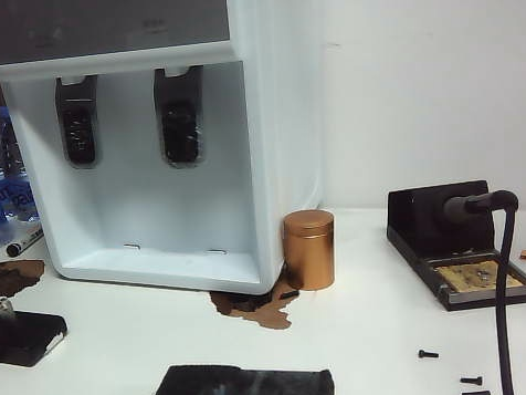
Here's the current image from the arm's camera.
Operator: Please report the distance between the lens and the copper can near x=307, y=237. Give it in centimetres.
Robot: 45.2 cm
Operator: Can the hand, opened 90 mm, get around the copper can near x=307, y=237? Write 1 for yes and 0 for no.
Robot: 1
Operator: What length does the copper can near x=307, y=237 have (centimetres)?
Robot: 7.4 cm
